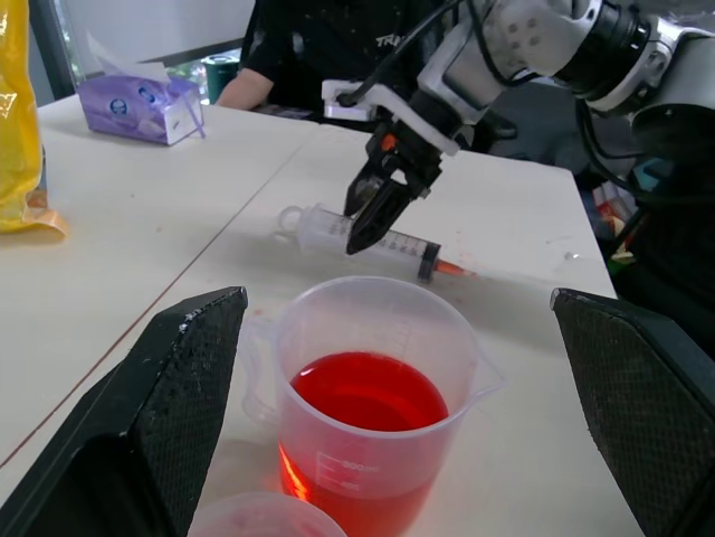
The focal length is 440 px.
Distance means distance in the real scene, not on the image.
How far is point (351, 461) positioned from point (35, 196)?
374 millimetres

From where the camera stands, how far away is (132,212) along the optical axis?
41.7cm

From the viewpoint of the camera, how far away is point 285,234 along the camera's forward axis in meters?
0.416

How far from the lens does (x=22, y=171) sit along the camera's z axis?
1.155ft

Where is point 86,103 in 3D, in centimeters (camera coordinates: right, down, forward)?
(-32.7, -20.2, 52.4)

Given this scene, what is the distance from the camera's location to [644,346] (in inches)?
2.74

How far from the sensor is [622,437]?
0.074 meters

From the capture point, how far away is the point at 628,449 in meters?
0.072

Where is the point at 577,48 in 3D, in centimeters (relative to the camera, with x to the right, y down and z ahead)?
(13.8, -13.9, 27.2)

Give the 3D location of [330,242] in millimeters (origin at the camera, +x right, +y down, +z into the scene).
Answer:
(-23, -24, 380)

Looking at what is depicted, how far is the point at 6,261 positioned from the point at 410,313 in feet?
1.063

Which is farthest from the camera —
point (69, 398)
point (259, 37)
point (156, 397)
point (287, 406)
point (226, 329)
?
point (259, 37)

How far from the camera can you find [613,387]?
0.251 ft

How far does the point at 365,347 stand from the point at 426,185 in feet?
0.477

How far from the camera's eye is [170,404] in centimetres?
6.4

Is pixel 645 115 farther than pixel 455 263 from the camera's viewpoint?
No

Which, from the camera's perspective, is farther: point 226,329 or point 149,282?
point 149,282

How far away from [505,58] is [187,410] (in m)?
0.301

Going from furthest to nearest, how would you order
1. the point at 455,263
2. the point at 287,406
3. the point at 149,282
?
the point at 455,263 > the point at 149,282 > the point at 287,406

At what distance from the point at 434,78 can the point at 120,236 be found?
0.293m

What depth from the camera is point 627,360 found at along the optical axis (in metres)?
0.073

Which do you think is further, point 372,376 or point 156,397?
point 372,376

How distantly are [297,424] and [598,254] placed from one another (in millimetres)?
417
